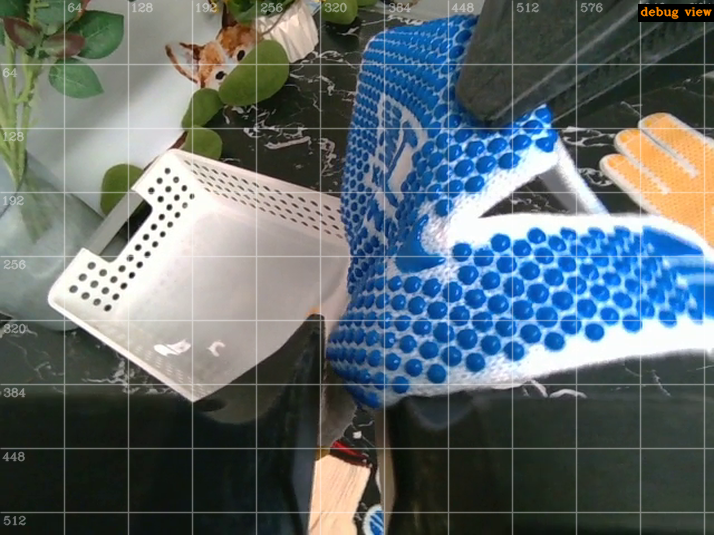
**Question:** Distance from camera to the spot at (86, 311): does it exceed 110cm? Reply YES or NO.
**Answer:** NO.

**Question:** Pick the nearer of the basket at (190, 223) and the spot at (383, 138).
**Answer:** spot at (383, 138)

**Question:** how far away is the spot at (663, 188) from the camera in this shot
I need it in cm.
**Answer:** 40

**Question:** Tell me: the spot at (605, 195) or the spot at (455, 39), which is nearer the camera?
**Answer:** spot at (455, 39)

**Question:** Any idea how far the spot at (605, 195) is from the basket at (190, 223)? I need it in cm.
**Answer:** 46

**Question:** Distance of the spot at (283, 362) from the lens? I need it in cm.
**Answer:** 10

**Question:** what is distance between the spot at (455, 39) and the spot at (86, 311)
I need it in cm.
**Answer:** 48

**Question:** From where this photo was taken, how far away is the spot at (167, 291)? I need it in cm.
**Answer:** 49

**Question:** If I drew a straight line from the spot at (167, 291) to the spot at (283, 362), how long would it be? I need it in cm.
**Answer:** 44

